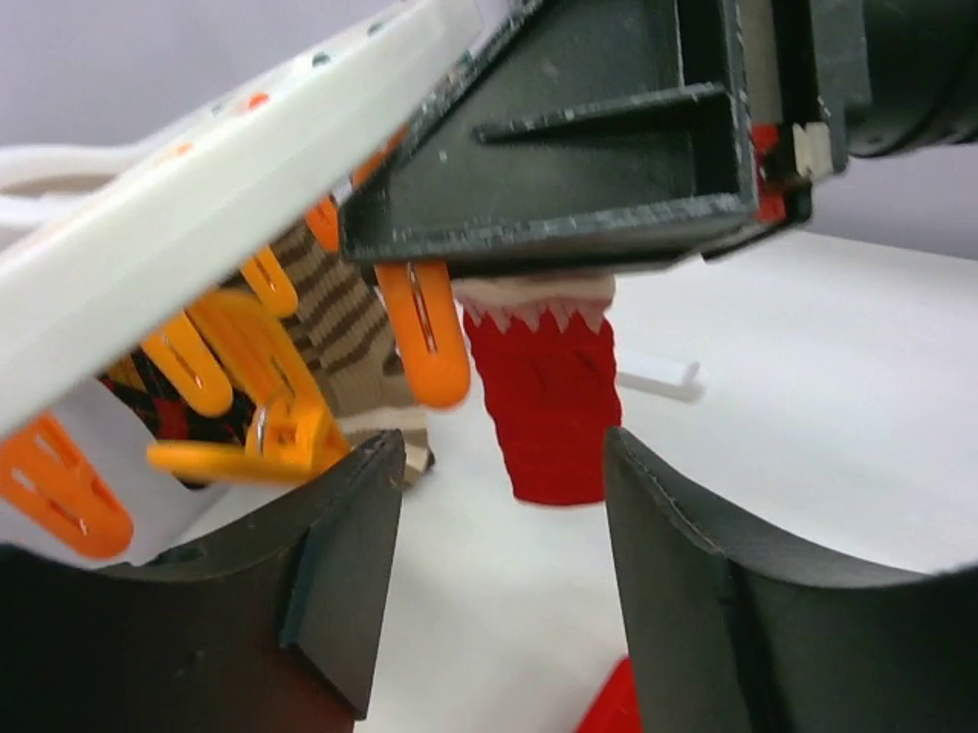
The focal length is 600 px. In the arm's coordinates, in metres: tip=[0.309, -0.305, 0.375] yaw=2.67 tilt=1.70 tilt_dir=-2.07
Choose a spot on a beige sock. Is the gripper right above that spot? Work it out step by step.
Beige sock: pixel (341, 332)
Where the gripper would land: (500, 444)
Gap right in the image ≈ -0.153 m
Gap up in the image ≈ 0.235 m
Image right, in the arm's axes = (cos(yaw), sin(yaw)) = (cos(2.67), sin(2.67)) = (-0.891, 0.454)
Image up, in the arm's axes = (-sin(yaw), cos(yaw)) = (-0.454, -0.891)
Move = gap right × image right + gap up × image up = -0.153 × (-0.891, 0.454) + 0.235 × (-0.454, -0.891) = (0.030, -0.279) m
Target = tip + move = (0.309, -0.305) + (0.030, -0.279) = (0.339, -0.584) m
Length of the move = √(0.030² + (-0.279)²) = 0.281 m
Lined up (within 0.02 m)? 0.281 ≥ 0.02, so no
